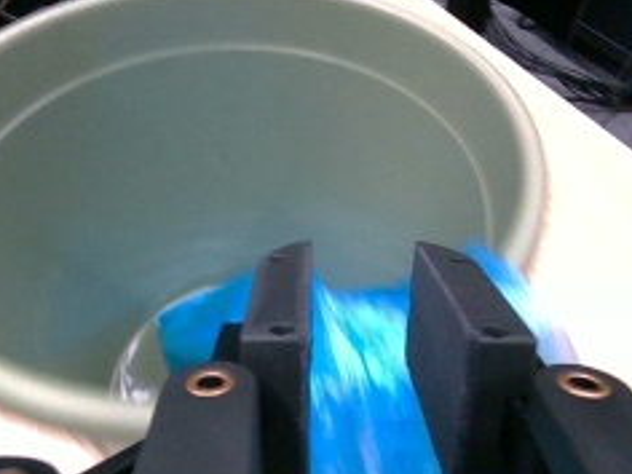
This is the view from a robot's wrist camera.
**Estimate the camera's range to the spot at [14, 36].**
22.8 cm

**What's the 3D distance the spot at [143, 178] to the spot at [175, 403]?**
23.5 cm

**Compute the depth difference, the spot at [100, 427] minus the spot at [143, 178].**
-16.9 cm

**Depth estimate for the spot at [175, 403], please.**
6.4 cm

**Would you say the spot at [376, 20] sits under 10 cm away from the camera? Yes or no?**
No

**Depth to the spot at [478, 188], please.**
22.4 cm

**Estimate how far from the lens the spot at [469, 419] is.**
7.6 cm

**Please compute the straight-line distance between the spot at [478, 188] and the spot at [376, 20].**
8.9 cm

